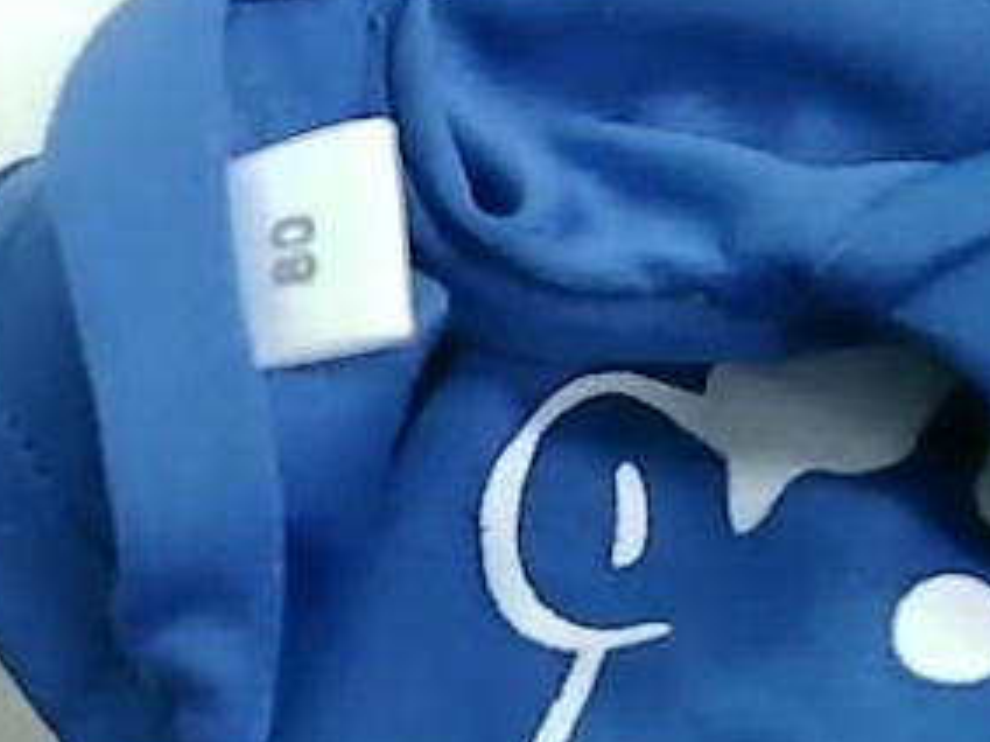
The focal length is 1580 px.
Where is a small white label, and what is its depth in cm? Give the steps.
Pixel: (320, 211)
Opposite edges: (309, 135), (332, 358)
Size in the image = sqrt((332 - 309)^2 + (358 - 135)^2) = 224 px
Physical size: about 2.0 cm
Depth = focal length * physical size / size in the image = 1580 * 2.0 / 224 = 14.1 cm
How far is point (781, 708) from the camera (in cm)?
14.9
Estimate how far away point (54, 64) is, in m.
0.177
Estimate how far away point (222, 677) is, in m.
0.130
